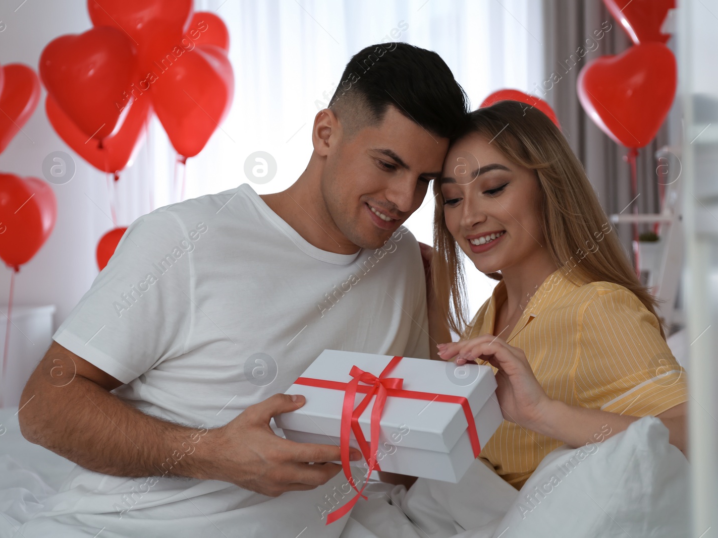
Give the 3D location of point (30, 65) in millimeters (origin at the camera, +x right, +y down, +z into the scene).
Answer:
(-1781, -1101, 3309)

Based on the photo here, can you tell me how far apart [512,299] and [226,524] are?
0.71 meters

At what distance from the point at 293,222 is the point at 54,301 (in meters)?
2.73

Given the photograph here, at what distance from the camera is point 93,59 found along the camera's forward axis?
1.94 m

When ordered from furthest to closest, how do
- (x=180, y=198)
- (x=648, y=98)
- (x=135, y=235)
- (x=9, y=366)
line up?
(x=180, y=198), (x=9, y=366), (x=648, y=98), (x=135, y=235)

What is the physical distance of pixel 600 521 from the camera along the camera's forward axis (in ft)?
2.29

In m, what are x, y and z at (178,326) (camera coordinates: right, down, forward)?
(-0.30, 0.10, 1.03)

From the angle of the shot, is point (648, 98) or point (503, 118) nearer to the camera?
point (503, 118)

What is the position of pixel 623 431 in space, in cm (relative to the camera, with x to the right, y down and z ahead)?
(32, 19, 73)

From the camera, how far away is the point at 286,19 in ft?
11.2

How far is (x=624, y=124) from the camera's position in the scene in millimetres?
2335

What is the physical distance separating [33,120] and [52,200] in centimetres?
100

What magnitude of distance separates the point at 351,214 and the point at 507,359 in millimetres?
472

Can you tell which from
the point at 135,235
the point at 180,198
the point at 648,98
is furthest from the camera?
the point at 180,198

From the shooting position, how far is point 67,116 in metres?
2.13

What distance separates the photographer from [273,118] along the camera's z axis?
3.38 meters

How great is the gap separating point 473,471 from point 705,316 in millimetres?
832

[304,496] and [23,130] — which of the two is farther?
[23,130]

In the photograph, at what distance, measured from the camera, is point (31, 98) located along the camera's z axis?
2.53 m

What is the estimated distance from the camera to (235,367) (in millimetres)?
1049

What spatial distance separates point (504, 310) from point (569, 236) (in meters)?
0.25

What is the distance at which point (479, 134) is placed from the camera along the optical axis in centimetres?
116

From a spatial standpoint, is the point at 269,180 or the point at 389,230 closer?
the point at 389,230
